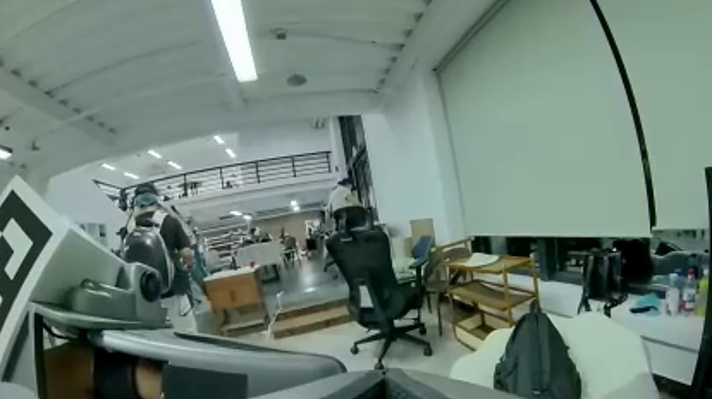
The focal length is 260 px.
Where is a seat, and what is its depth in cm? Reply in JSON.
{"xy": [360, 253], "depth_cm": 167.0}
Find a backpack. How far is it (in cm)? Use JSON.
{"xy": [535, 370], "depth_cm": 84.0}
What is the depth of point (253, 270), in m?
2.716
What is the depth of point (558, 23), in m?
1.134
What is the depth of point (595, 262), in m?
1.222
